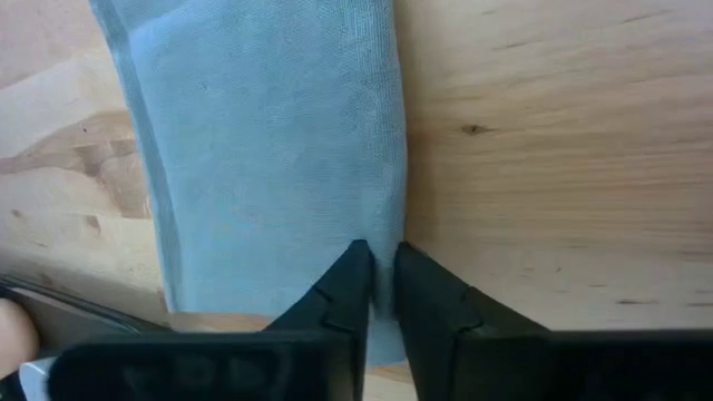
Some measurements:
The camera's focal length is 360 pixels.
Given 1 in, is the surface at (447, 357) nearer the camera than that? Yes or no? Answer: no
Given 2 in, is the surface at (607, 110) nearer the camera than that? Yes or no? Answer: no
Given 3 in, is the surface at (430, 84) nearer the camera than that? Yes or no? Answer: no
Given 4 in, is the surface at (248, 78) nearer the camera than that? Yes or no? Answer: no
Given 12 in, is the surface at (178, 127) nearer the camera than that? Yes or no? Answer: yes
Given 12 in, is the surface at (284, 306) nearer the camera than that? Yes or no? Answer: yes
